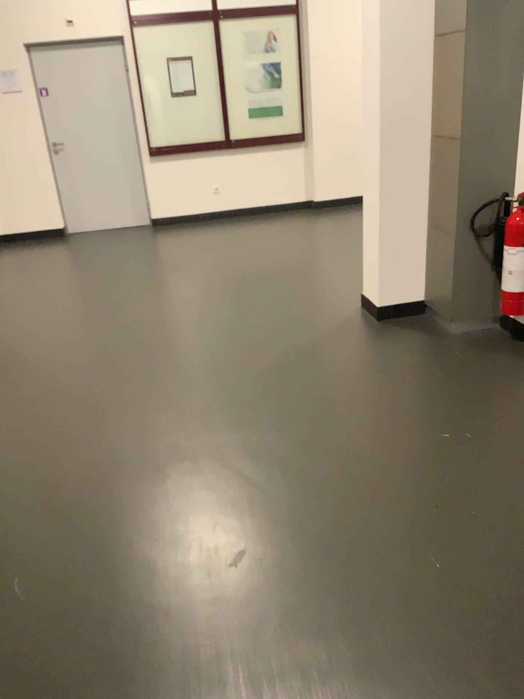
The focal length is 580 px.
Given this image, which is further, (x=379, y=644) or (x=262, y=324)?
(x=262, y=324)

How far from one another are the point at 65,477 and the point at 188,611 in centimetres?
93

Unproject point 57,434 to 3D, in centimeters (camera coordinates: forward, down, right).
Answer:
(275, 44, -96)

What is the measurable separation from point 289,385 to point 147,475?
913 millimetres

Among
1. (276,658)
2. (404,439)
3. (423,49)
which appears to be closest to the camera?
(276,658)

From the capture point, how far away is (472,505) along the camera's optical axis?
206 centimetres

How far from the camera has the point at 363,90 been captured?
11.3 feet

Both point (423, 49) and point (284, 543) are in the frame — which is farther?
point (423, 49)

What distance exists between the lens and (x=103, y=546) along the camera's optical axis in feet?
6.63

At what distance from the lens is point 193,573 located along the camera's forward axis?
188cm

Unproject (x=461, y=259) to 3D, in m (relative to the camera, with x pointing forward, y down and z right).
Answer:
(3.32, -0.47, 1.14)

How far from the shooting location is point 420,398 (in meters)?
2.78

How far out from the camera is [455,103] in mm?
3033

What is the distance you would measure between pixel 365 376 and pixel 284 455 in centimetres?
78

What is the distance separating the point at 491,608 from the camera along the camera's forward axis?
1667 mm

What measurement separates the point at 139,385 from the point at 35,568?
1297mm

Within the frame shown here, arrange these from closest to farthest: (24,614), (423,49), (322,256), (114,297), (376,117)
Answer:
1. (24,614)
2. (423,49)
3. (376,117)
4. (114,297)
5. (322,256)

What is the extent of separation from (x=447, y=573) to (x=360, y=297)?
2.53 meters

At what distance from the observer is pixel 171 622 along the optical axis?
5.61 ft

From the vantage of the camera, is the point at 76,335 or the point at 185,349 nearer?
the point at 185,349

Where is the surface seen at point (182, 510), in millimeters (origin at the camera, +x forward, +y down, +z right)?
(2166, 626, -289)

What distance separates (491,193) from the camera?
3.13 m

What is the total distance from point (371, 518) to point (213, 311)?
2.27 m
